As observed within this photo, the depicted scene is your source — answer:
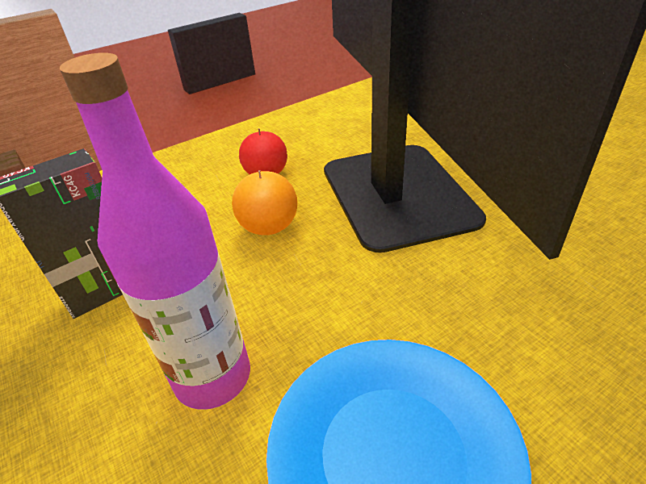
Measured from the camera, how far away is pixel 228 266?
1.833ft

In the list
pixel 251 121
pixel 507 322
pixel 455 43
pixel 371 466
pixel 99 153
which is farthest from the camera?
pixel 251 121

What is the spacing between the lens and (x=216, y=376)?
0.392 m

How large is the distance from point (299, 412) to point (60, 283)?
287mm

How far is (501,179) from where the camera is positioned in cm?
38.3

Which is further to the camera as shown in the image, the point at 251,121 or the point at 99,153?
the point at 251,121

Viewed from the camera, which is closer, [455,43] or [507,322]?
[455,43]

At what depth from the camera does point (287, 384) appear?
1.416ft

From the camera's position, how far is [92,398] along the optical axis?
43.3 centimetres

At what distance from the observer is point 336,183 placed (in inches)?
26.10

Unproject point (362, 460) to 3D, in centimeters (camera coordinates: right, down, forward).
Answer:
(3.2, 17.7, 37.1)

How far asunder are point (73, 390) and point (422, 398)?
13.08 inches

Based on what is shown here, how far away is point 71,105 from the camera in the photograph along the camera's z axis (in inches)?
88.73

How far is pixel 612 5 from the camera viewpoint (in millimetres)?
246

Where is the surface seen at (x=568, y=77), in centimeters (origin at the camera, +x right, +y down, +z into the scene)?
(15.5, -10.4, 28.7)

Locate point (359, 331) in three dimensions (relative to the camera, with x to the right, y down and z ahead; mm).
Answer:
(38, 93, 473)

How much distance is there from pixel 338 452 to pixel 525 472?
0.469 feet

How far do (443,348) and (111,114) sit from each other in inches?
14.00

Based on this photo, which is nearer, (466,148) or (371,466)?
(371,466)

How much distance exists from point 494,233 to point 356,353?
26.1 cm

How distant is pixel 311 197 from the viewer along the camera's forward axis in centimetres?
65.8

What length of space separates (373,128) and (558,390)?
36.7 centimetres

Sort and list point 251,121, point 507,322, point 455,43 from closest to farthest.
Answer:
point 455,43 < point 507,322 < point 251,121
